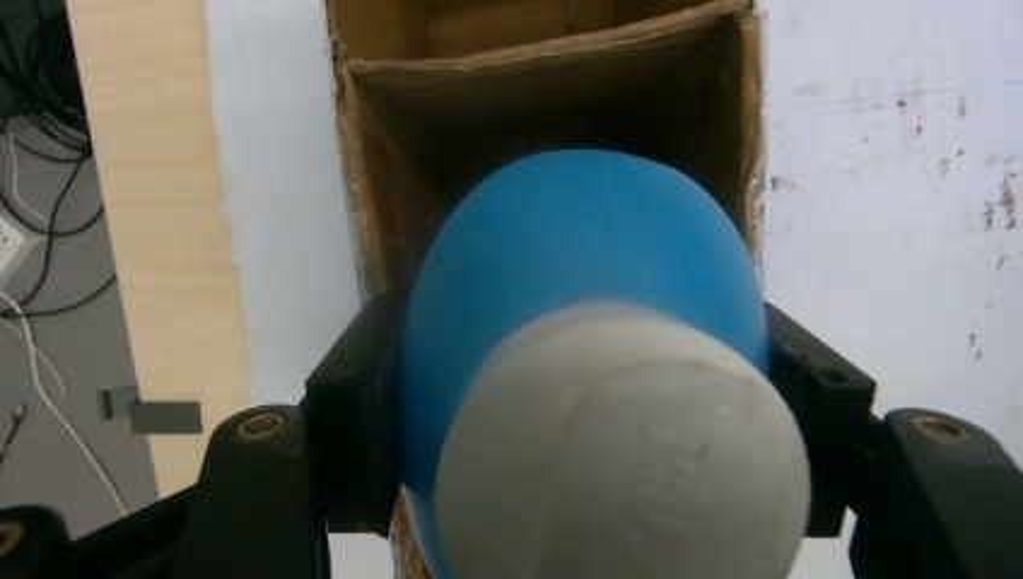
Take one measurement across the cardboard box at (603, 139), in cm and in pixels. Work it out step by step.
Physical size ≈ 9.6 cm
Edge pixels: (343, 148), (758, 134)
Apparent size = √((758 − 343)² + (148 − 134)²) = 415 px
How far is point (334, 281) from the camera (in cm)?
28.3
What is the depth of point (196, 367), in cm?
30.7
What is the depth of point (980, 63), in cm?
27.0
